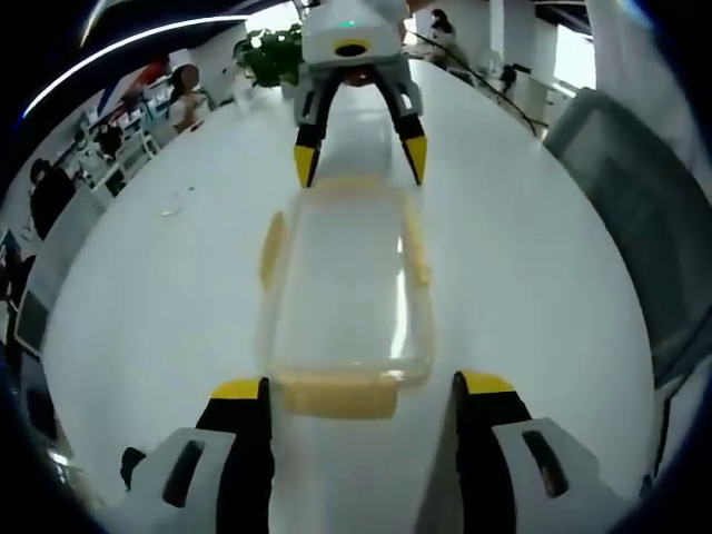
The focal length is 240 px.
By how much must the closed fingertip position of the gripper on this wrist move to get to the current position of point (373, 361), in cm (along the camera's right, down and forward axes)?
(0.9, 0.4, 0.7)

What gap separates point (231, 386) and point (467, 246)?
183 millimetres

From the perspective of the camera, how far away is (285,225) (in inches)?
8.11

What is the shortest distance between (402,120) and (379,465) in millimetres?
263

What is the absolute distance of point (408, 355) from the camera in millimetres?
131

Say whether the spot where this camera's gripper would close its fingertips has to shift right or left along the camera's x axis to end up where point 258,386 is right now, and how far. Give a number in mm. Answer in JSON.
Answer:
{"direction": "left", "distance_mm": 45}

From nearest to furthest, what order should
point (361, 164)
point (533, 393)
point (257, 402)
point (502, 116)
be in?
point (257, 402), point (533, 393), point (361, 164), point (502, 116)

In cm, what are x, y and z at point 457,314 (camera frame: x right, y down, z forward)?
(6.2, 3.0, 14.3)

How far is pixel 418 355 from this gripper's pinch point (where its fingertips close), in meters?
0.037

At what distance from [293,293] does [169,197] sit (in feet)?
1.118

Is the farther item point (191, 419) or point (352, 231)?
point (352, 231)

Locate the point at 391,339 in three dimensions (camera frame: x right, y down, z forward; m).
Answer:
(0.018, 0.044, 0.138)

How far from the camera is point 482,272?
0.159 metres

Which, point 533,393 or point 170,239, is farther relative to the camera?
point 170,239

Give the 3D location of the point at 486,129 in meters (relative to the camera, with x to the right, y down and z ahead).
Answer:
(0.216, -0.239, 0.316)

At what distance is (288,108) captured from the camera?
48.0cm

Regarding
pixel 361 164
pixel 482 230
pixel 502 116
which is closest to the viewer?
pixel 482 230

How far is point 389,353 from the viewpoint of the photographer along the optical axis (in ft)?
0.437

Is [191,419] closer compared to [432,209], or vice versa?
[191,419]

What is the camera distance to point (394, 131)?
1.018ft

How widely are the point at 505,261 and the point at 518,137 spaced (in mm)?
316

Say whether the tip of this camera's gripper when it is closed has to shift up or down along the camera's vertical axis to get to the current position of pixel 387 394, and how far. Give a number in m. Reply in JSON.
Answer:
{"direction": "down", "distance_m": 0.020}

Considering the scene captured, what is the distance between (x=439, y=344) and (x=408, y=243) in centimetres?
8.2

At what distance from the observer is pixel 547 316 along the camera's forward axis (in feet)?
0.429

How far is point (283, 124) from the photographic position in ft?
1.303

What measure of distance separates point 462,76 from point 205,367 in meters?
3.350

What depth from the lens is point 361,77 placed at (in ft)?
0.637
